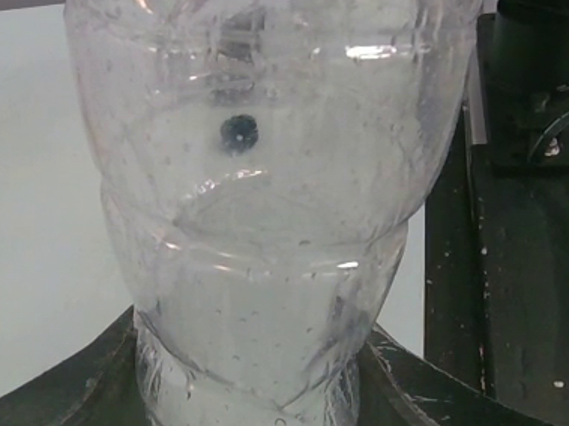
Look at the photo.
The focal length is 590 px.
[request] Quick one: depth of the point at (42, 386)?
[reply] approx. 88mm
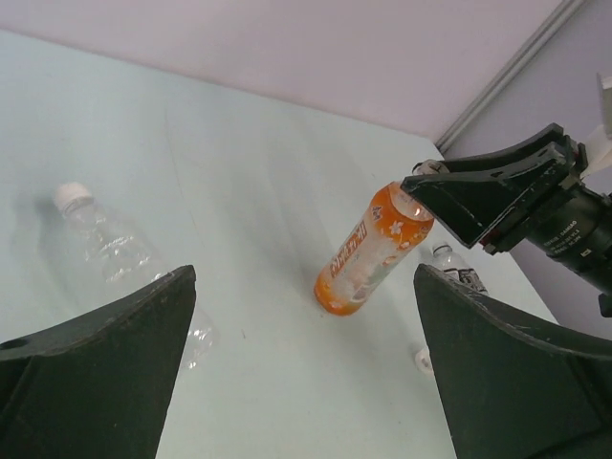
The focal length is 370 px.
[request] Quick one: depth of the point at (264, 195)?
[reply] approx. 538mm
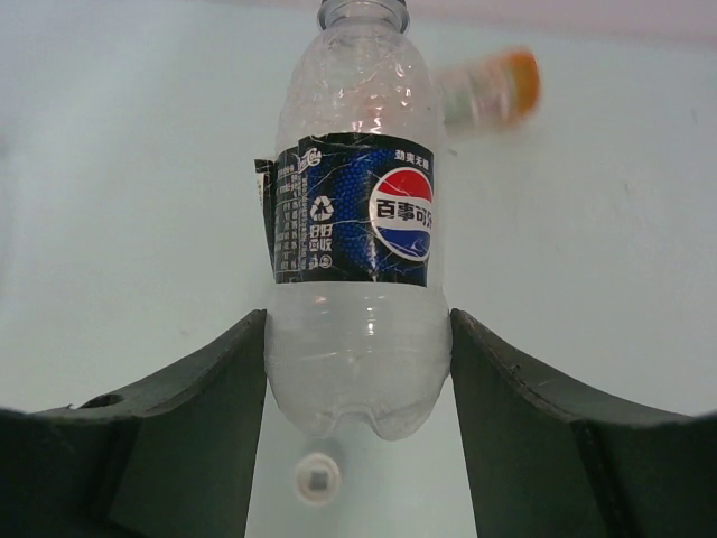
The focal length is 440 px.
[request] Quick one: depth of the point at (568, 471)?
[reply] approx. 62mm
